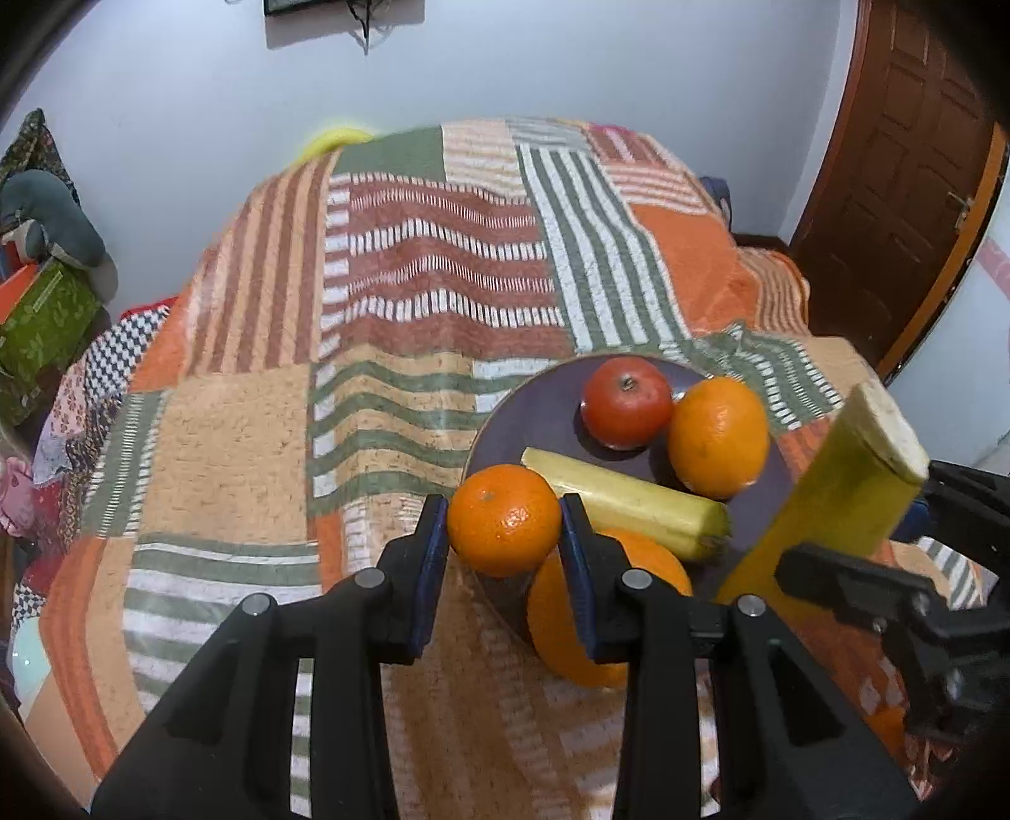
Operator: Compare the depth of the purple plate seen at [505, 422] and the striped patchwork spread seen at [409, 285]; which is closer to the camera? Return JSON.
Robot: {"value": "purple plate"}
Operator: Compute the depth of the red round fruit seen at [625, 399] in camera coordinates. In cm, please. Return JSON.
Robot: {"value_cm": 18.7}
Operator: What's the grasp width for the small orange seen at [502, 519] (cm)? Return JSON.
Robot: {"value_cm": 3.2}
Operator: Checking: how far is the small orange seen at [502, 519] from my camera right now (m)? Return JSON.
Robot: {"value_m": 0.100}
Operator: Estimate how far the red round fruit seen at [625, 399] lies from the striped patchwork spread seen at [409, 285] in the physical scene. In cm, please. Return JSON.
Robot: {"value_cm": 16.8}
